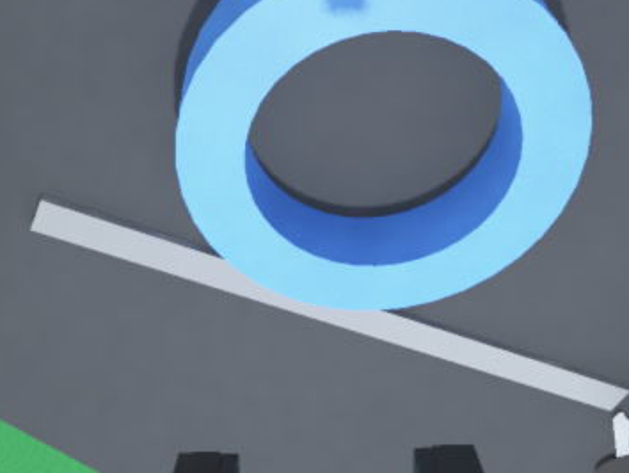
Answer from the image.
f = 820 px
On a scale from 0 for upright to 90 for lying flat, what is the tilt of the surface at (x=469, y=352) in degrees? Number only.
90
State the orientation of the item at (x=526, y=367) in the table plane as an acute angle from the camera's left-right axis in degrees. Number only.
26
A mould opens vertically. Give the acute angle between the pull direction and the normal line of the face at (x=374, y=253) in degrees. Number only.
90
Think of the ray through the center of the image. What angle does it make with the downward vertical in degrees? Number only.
39
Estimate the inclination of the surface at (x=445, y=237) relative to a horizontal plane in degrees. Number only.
89
